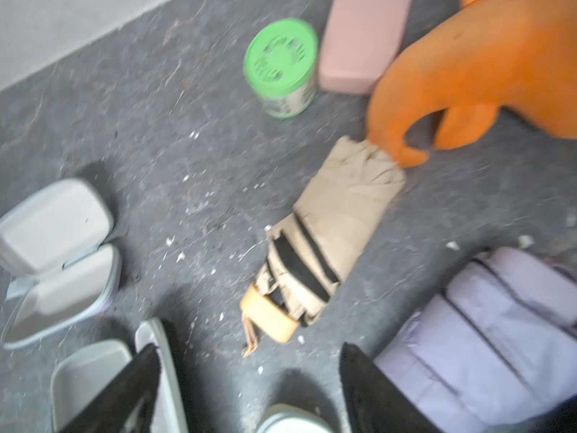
- Would shifting the orange plush toy a little to the left in the picture bring it closer to the green-lidded jar there?
- Yes.
- With the camera looking straight north, which compass direction, east or west, leads from the green-lidded jar toward the orange plush toy?
- East.
